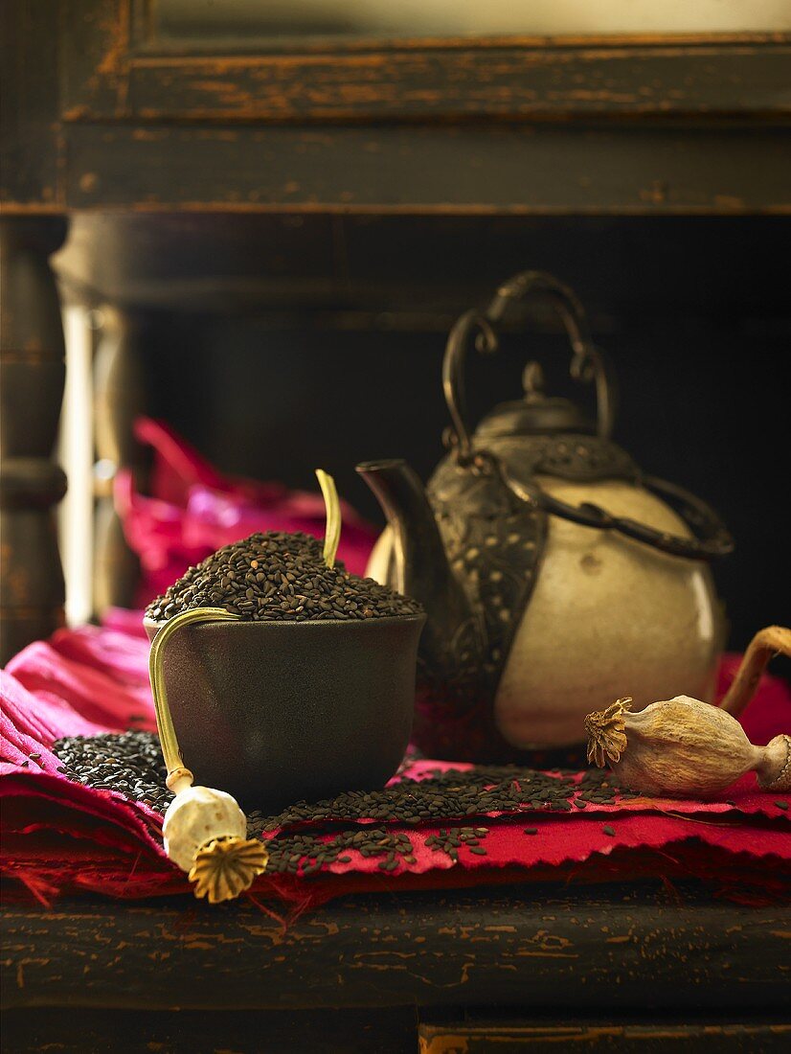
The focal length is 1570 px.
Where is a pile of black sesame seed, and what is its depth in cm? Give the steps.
Pixel: (278, 584)
Edges: (151, 601), (419, 605)
Span in the image = sqrt((419 - 151)**2 + (605 - 601)**2) = 268 px
Real span ~ 6.5 cm
Distance from the camera = focal length * real span / span in the image = 1570 * 6.5 / 268 = 38.1 cm
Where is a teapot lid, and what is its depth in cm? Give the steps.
Pixel: (534, 412)
Edges: (484, 418), (580, 410)
Span in the image = sqrt((580 - 484)**2 + (418 - 410)**2) = 96 px
Real span ~ 3.0 cm
Distance from the camera = focal length * real span / span in the image = 1570 * 3.0 / 96 = 49.1 cm
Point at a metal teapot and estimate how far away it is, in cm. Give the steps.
Pixel: (542, 561)
Edges: (508, 284), (568, 744)
Span in the image = sqrt((568 - 508)**2 + (744 - 284)**2) = 464 px
Real span ~ 12.9 cm
Distance from the camera = focal length * real span / span in the image = 1570 * 12.9 / 464 = 43.6 cm
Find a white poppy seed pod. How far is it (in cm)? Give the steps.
Pixel: (201, 807)
Edges: (166, 625), (222, 899)
Span in the image = sqrt((222 - 166)**2 + (899 - 625)**2) = 280 px
Real span ~ 5.8 cm
Distance from the camera = focal length * real span / span in the image = 1570 * 5.8 / 280 = 32.5 cm
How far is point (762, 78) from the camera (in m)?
0.465
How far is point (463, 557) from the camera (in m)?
0.441
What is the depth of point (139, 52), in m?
0.475
